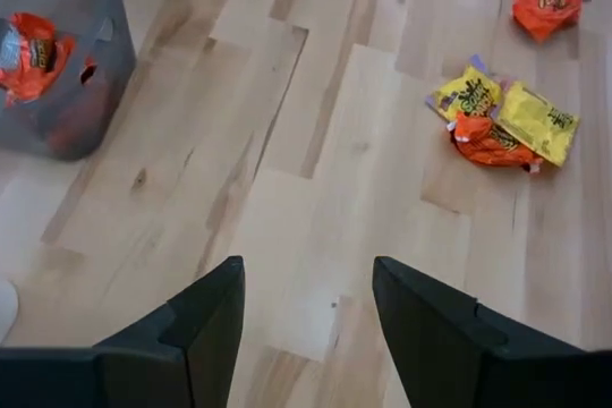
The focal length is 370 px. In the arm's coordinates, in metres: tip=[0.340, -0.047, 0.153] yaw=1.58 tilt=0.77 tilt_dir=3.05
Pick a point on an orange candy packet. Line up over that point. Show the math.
Orange candy packet: pixel (486, 145)
Going straight down, the gripper lands at: (270, 326)
Error right in the picture ≈ 0.176 m
Error up in the picture ≈ 0.142 m
Picture right, in the arm's axes = (cos(yaw), sin(yaw)) = (cos(1.58), sin(1.58)) = (-0.009, 1.000)
Picture up, in the arm's axes = (-sin(yaw), cos(yaw)) = (-1.000, -0.009)
Move = error right × picture right + error up × picture up = 0.176 × (-0.009, 1.000) + 0.142 × (-1.000, -0.009) = (-0.144, 0.175) m
Goal = tip + move = (0.340, -0.047) + (-0.144, 0.175) = (0.196, 0.128) m
Length of the move = √((-0.144)² + 0.175²) = 0.227 m
Already lined up (within 0.02 m)? 0.227 ≥ 0.02, so no
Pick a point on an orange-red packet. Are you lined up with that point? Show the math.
Orange-red packet: pixel (542, 16)
Going straight down, the gripper lands at: (270, 326)
Error right in the picture ≈ 0.262 m
Error up in the picture ≈ 0.288 m
Picture right, in the arm's axes = (cos(yaw), sin(yaw)) = (cos(1.58), sin(1.58)) = (-0.009, 1.000)
Picture up, in the arm's axes = (-sin(yaw), cos(yaw)) = (-1.000, -0.009)
Move = error right × picture right + error up × picture up = 0.262 × (-0.009, 1.000) + 0.288 × (-1.000, -0.009) = (-0.290, 0.259) m
Goal = tip + move = (0.340, -0.047) + (-0.290, 0.259) = (0.050, 0.212) m
Length of the move = √((-0.290)² + 0.259²) = 0.389 m
Lined up (within 0.02 m)? 0.389 ≥ 0.02, so no
